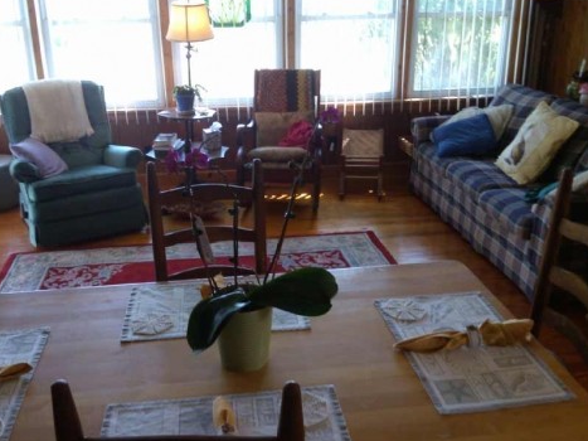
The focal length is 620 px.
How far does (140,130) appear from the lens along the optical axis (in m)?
4.91

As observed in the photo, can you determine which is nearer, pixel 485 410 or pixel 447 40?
pixel 485 410

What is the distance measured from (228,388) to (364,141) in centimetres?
378

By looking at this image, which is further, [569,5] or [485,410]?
[569,5]

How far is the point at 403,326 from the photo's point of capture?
5.18 ft

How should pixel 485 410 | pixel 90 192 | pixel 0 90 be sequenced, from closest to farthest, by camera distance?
pixel 485 410 < pixel 90 192 < pixel 0 90

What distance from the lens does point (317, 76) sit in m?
4.70

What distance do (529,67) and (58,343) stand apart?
4606 mm

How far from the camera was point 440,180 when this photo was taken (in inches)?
167

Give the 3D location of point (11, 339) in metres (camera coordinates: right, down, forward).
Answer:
(-0.71, 0.30, 1.53)

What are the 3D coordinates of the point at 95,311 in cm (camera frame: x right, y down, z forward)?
(-54, 25, 165)

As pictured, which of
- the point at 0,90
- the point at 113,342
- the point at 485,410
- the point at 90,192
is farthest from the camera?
the point at 0,90

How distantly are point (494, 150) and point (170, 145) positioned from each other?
223 centimetres

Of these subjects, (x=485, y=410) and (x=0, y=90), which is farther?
(x=0, y=90)

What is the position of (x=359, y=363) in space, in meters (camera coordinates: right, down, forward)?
(0.15, 0.33, 1.43)

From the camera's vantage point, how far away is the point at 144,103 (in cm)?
483

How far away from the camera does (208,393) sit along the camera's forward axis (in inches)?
52.1

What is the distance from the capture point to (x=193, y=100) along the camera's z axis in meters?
4.40

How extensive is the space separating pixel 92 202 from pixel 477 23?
10.7 feet

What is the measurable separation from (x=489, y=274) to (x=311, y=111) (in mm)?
1953

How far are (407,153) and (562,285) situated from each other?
10.7ft

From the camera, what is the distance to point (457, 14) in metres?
4.87

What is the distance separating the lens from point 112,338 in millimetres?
1529
